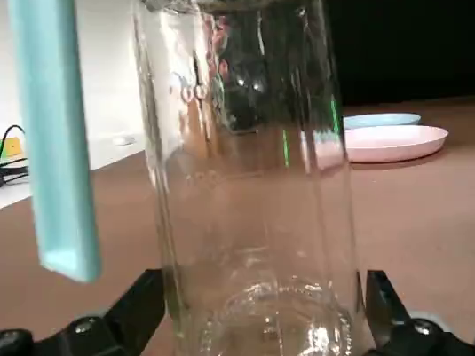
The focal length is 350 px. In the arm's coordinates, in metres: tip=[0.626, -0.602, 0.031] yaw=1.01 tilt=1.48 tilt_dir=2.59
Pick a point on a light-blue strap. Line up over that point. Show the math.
Light-blue strap: at (52, 114)
Going straight down, the gripper lands at: (275, 333)
Gap right in the picture ≈ -0.031 m
Gap up in the picture ≈ -0.069 m (as if seen from straight overhead; perspective puts the point's pixel above the landing spot)
Picture right, in the arm's axes = (cos(yaw), sin(yaw)) = (cos(1.01), sin(1.01)) = (0.532, 0.847)
Picture up, in the arm's axes = (-sin(yaw), cos(yaw)) = (-0.847, 0.532)
Move = gap right × picture right + gap up × picture up = -0.031 × (0.532, 0.847) + (-0.069) × (-0.847, 0.532) = (0.042, -0.063) m
New position = tip + move = (0.626, -0.602) + (0.042, -0.063) = (0.668, -0.665) m
Distance to move = √(0.042² + (-0.063)²) = 0.076 m
Lined up before moving (within 0.02 m)? 0.076 ≥ 0.02, so no
